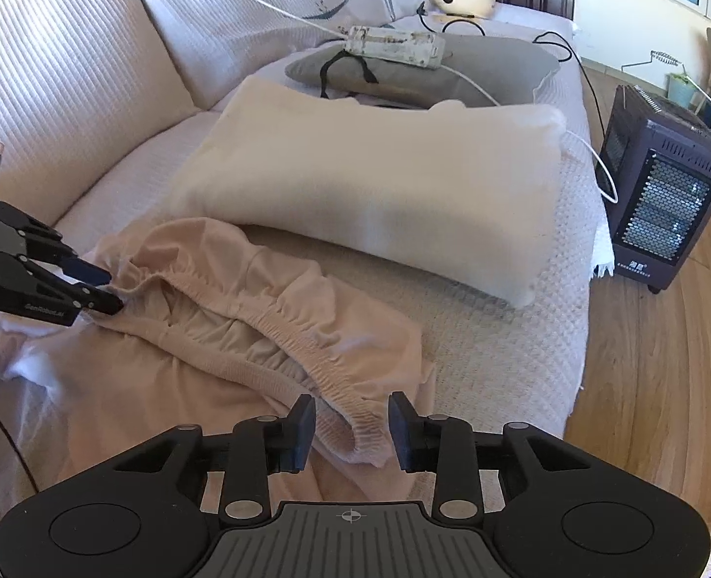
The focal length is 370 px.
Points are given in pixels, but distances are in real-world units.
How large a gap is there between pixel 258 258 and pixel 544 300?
0.665 feet

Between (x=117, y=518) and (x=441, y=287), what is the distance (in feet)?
0.731

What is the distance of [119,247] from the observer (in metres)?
0.270

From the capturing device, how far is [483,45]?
18.44 inches

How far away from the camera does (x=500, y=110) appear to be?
26.9 centimetres

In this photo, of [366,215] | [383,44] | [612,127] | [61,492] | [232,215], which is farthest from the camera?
[612,127]

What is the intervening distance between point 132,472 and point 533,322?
24.1 centimetres

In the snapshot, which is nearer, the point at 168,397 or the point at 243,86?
the point at 168,397

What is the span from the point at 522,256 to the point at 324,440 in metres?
0.147

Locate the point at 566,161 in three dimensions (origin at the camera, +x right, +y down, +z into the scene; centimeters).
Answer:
(22.5, -14.1, 33.1)

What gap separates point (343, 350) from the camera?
194 millimetres

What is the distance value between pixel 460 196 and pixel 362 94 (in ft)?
1.186

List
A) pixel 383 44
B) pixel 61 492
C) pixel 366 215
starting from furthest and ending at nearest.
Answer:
pixel 383 44 > pixel 366 215 > pixel 61 492

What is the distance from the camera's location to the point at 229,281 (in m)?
0.240

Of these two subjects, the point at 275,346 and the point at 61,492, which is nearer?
the point at 61,492

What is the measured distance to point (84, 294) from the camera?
222mm

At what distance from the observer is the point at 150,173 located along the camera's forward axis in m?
0.419

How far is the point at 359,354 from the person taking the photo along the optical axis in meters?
0.192

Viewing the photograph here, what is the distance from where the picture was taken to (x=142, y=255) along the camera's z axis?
262 mm

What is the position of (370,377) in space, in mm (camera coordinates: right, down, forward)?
(7, 42, 172)

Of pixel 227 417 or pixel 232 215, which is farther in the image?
pixel 232 215

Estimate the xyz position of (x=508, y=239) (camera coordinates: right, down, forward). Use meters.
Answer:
(0.087, -0.029, 0.196)

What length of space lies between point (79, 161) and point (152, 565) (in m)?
0.550
